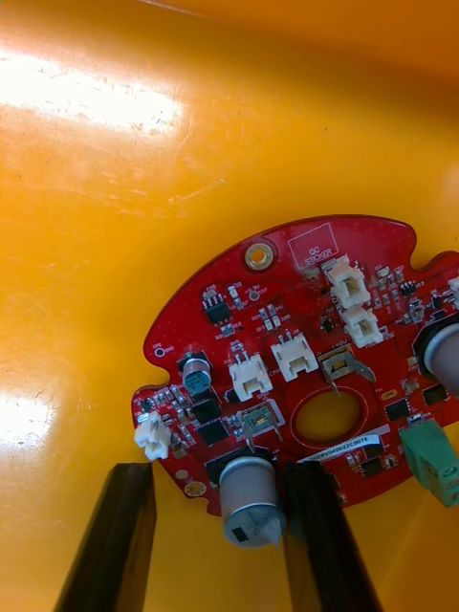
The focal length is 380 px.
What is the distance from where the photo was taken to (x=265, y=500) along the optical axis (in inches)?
3.49

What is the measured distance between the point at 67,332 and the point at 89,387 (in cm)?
1.7

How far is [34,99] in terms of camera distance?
84 millimetres

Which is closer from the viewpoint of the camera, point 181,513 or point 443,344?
point 443,344

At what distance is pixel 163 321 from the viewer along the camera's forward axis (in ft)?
0.277

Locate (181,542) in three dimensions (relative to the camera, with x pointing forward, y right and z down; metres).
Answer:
(0.119, -0.012, 0.079)

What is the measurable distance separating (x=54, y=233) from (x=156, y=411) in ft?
0.166

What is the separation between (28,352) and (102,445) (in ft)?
0.113

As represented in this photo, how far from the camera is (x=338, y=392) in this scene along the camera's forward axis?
0.317ft

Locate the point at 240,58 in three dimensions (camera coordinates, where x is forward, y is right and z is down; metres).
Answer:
(0.082, 0.004, -0.053)

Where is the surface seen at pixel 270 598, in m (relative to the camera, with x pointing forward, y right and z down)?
(0.126, 0.017, 0.103)

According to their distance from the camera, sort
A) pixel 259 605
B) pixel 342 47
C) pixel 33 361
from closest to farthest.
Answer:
1. pixel 342 47
2. pixel 33 361
3. pixel 259 605

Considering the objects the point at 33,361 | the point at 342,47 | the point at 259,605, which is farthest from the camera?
the point at 259,605

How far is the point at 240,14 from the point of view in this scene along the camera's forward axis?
0.260 ft

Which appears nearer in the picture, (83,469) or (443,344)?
(443,344)

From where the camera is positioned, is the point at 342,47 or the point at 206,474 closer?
the point at 342,47

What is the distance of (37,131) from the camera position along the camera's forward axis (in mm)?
86

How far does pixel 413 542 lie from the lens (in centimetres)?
12.0

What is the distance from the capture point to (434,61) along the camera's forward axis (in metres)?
0.081

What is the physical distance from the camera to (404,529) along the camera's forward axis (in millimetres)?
119

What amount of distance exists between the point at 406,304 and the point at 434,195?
28 millimetres

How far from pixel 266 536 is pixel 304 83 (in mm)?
107

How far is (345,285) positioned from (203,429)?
5.1 cm
